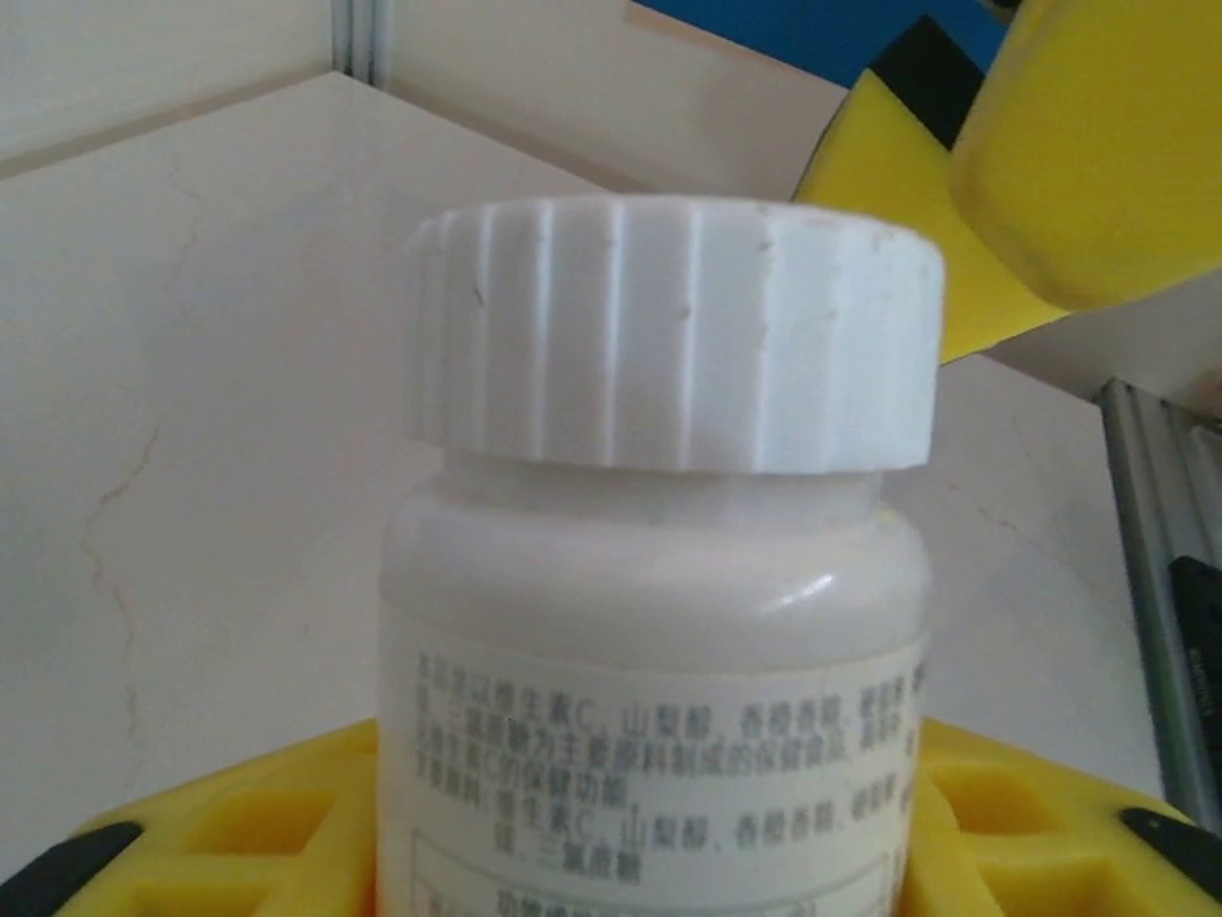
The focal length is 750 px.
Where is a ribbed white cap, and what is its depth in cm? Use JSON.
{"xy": [604, 333], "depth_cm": 4.9}
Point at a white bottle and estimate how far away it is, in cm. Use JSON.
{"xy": [655, 583], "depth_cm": 4.9}
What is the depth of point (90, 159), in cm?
47.7
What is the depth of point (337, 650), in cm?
29.2
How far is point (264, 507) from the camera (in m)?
0.330
